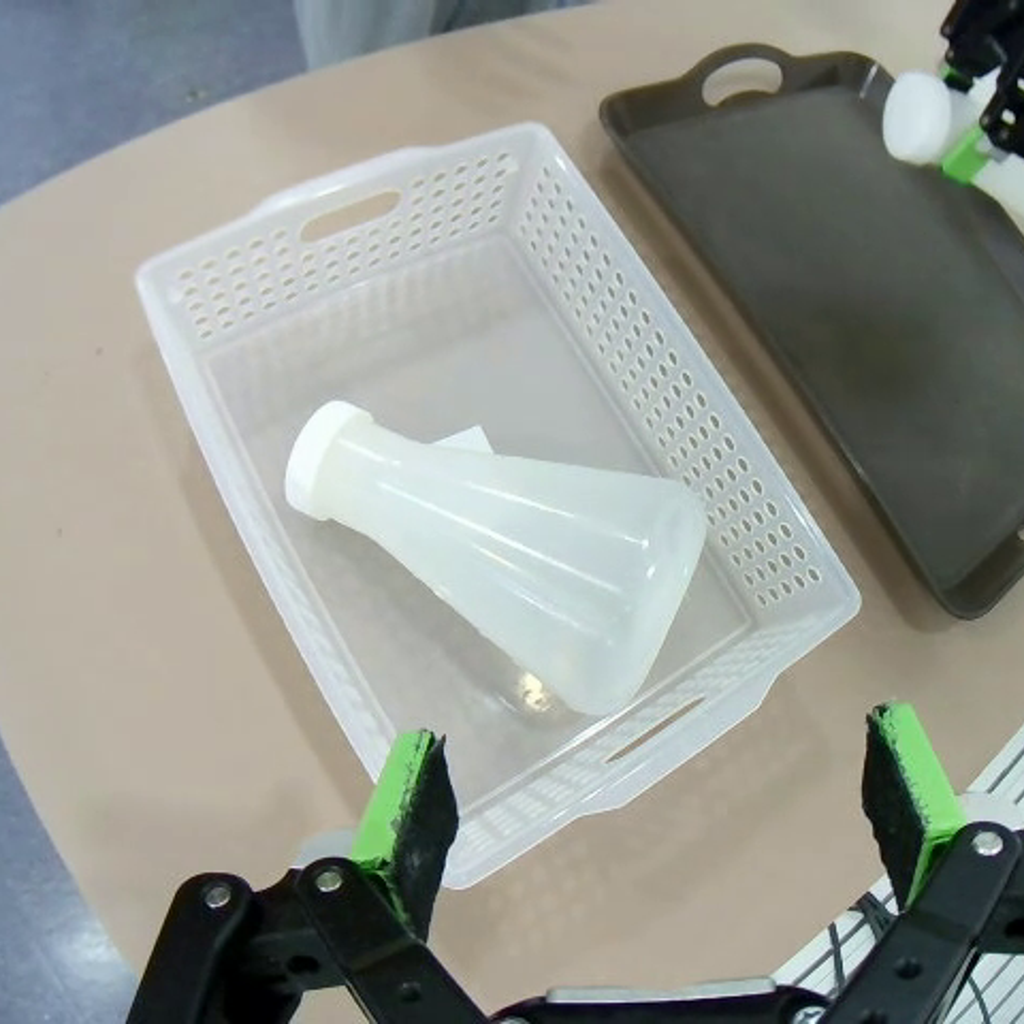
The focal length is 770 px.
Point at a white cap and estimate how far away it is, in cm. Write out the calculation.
Pixel: (314, 442)
Edges: (299, 509), (346, 403)
Size in pixels = √((346 − 299)² + (509 − 403)²) = 116 px
Actual size ≈ 4.9 cm
Depth = focal length × actual size ÷ size in pixels = 770 × 4.9 ÷ 116 = 32.5 cm
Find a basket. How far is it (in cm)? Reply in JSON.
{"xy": [451, 289], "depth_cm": 39.7}
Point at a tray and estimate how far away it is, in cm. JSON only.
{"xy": [958, 385], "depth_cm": 48.4}
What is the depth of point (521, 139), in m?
0.35
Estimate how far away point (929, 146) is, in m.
0.36
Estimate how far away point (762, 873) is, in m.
0.36
